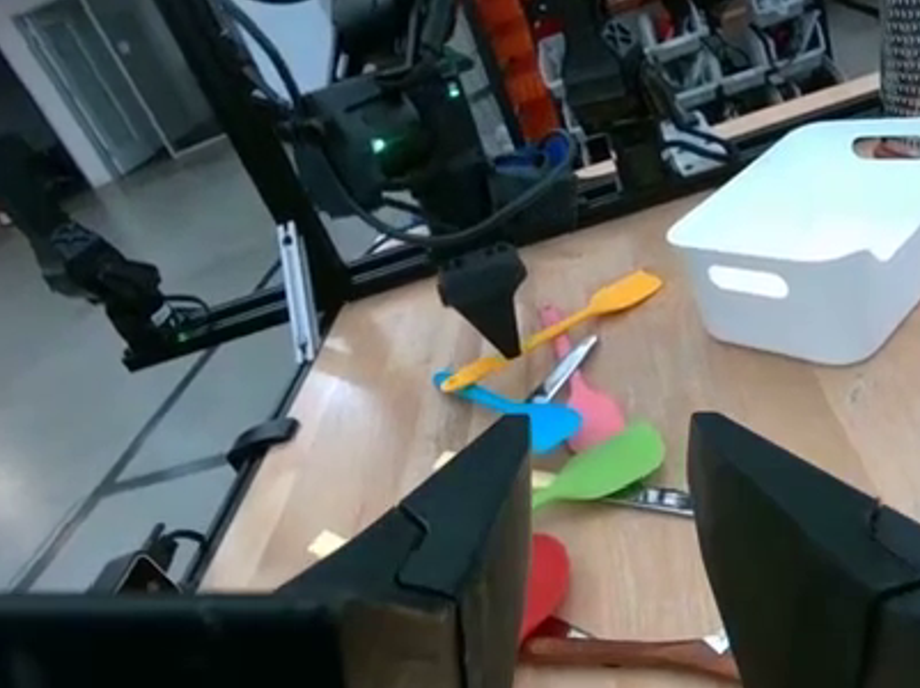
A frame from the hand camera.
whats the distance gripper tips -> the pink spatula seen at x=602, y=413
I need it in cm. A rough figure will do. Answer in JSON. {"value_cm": 39}
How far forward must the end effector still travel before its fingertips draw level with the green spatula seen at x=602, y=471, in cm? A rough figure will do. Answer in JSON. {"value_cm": 28}
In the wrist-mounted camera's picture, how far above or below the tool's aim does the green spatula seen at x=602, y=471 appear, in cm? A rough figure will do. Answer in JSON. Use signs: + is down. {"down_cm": 18}
